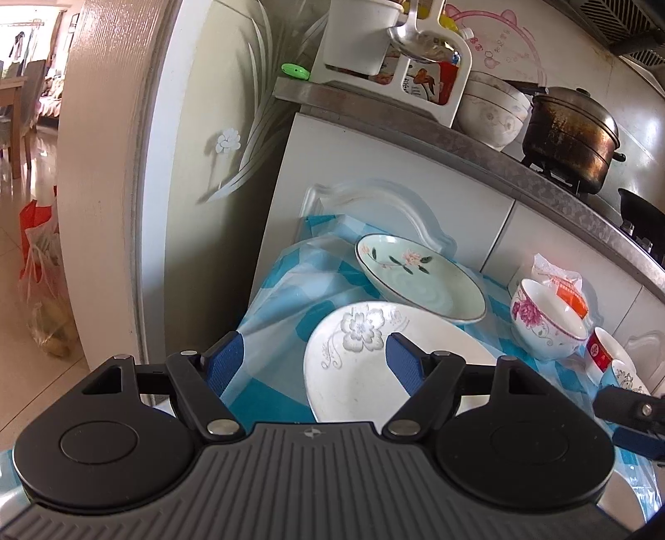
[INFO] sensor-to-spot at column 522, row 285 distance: 321 mm
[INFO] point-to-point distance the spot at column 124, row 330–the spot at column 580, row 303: 734 mm
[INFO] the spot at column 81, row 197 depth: 344 mm
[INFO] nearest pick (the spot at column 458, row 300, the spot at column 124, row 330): the spot at column 458, row 300
